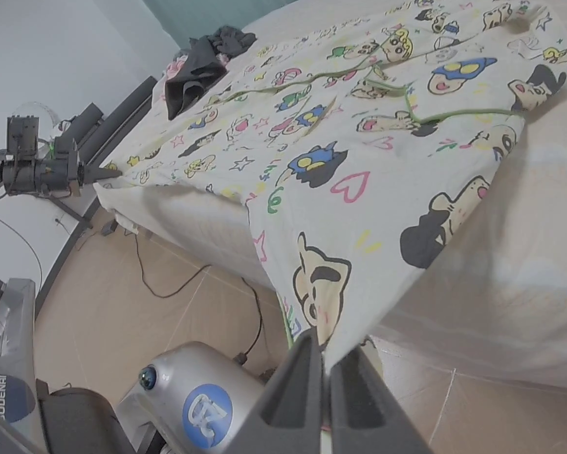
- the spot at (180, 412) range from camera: 339 mm
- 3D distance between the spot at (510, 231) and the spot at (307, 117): 206 mm
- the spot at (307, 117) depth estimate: 243 mm
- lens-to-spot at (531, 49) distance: 134 mm
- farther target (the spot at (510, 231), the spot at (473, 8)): the spot at (473, 8)
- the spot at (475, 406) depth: 329 mm
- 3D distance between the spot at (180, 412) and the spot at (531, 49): 636 mm
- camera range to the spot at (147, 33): 2057 mm
